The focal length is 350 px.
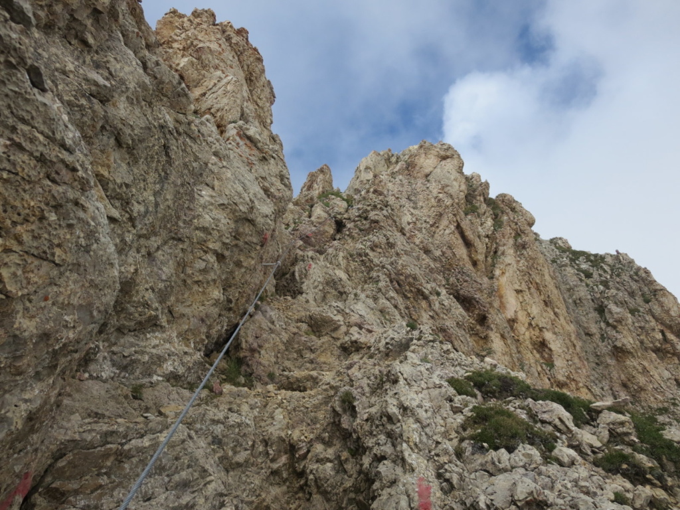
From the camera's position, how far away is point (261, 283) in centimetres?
1623

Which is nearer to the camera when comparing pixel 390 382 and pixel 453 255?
pixel 390 382

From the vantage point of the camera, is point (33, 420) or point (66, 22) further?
point (66, 22)

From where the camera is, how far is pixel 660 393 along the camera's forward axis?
29.0 m

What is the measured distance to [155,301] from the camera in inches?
406

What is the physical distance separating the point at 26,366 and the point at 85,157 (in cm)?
356

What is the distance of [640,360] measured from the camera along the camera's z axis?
102 feet

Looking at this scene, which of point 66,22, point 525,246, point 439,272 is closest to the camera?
point 66,22

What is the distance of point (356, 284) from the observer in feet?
71.5

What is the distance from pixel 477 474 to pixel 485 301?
1949 cm

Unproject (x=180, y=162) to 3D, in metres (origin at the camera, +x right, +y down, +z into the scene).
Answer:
(-5.33, -3.10, 11.85)

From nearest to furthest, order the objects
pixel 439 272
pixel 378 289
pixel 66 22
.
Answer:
1. pixel 66 22
2. pixel 378 289
3. pixel 439 272

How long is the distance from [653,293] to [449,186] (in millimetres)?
23893

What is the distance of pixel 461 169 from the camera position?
36.6 meters

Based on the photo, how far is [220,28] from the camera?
24.3 meters

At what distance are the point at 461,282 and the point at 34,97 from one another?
25724mm

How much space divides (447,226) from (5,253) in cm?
2859

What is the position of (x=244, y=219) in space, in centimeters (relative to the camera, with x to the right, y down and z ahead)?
(-373, -139, 1384)

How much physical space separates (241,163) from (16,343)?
11.9 m

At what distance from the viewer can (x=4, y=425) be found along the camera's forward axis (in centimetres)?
506

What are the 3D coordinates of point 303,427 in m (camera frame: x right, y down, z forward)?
(-1.13, 5.41, 11.05)

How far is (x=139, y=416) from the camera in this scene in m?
8.42
